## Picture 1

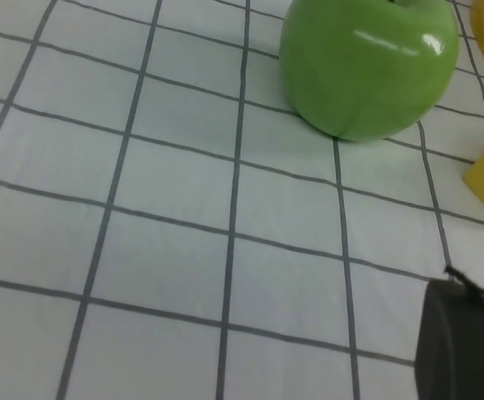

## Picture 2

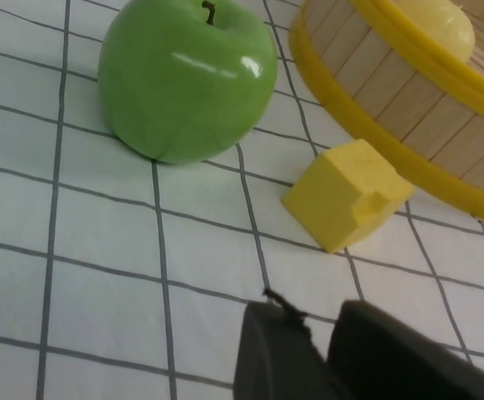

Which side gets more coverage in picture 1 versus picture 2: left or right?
Left
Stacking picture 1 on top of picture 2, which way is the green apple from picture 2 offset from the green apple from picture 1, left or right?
Left
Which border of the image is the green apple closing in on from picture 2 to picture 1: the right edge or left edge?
Right edge
